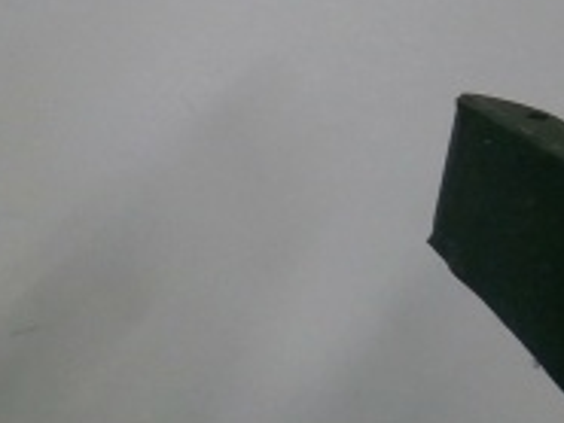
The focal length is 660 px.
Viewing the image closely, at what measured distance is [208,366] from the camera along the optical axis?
0.14m

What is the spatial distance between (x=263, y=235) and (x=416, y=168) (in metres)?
0.04

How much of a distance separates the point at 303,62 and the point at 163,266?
0.216 feet

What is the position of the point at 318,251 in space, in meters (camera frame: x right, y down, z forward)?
(0.008, 0.009, 0.155)

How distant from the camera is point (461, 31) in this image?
0.19m

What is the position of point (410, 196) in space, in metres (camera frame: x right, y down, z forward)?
(0.030, -0.004, 0.167)

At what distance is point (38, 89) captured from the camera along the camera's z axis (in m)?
0.15

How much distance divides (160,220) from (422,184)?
0.07m

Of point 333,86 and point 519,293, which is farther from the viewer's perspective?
point 333,86

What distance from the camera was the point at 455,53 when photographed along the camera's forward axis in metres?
0.19

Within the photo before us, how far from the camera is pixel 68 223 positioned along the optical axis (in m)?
0.14

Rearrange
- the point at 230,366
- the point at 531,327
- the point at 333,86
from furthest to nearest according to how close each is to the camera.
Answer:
the point at 333,86 → the point at 230,366 → the point at 531,327

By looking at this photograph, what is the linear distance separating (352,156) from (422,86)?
3.0cm

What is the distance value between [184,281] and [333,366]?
0.122ft

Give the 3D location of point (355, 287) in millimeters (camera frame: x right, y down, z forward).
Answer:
(16, 17, 155)

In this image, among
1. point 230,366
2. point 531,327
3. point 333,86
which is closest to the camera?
point 531,327

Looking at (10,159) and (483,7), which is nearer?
(10,159)

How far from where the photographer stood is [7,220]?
137mm

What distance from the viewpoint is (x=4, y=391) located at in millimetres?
125

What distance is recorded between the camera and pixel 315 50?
0.17m

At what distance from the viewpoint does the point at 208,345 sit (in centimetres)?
14.1

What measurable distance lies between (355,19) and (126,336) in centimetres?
10.4

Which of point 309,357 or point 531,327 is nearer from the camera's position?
point 531,327
